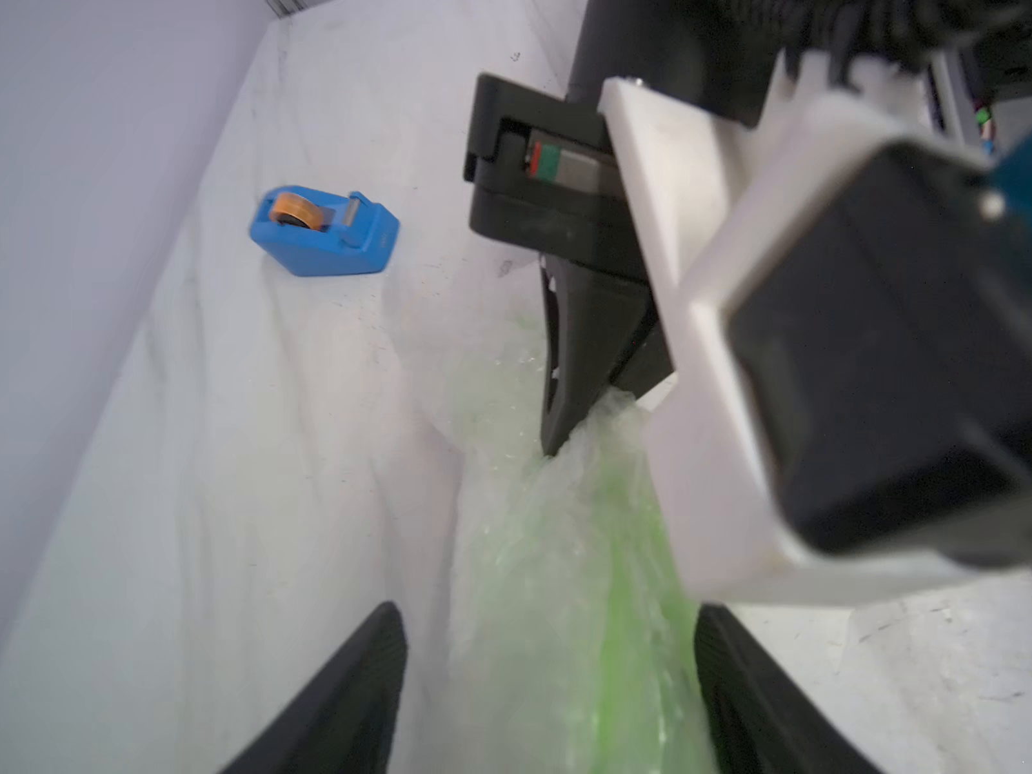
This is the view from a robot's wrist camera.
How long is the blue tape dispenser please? 118 millimetres
